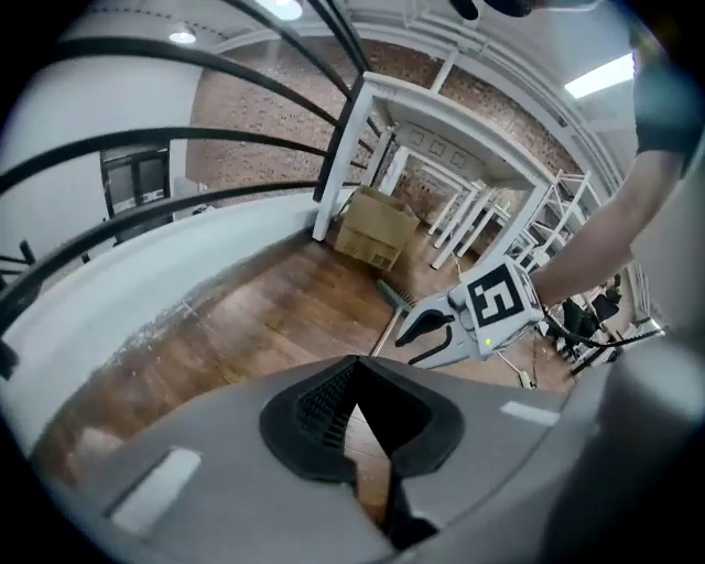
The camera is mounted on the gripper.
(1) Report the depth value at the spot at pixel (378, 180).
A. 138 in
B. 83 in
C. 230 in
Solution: B.
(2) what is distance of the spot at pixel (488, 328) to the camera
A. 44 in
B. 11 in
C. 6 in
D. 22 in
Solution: C.
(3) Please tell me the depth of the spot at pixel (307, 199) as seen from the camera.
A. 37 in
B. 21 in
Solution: A.
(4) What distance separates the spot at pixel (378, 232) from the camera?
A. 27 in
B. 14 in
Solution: A.
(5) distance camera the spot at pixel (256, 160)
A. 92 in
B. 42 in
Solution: A.
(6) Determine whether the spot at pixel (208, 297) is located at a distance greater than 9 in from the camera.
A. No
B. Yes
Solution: B.
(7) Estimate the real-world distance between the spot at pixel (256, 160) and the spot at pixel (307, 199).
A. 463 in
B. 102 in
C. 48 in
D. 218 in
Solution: B.
